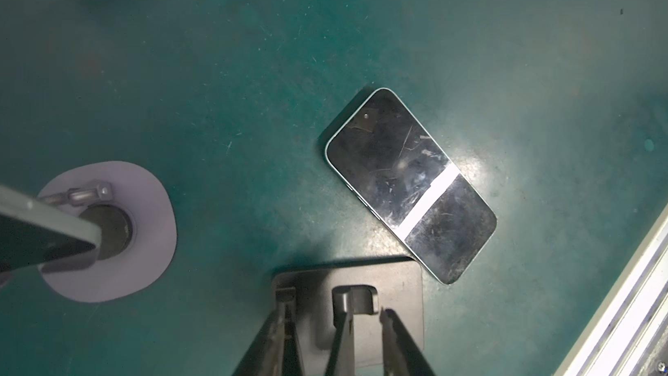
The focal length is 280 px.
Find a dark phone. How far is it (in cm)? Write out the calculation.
Pixel: (411, 186)
Opposite edges: (345, 109), (473, 258)
Apparent span = √((473 − 345)² + (258 − 109)²) = 196 px
Real span ≈ 15.4 cm
Distance from the camera = focal length × real span ÷ apparent span = 280 × 15.4 ÷ 196 = 22.0 cm
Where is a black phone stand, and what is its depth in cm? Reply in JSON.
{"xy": [405, 292], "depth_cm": 21.3}
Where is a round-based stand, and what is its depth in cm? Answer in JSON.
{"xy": [148, 241], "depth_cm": 18.5}
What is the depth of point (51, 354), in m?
0.175
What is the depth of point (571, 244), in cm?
24.9
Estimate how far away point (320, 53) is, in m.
0.210
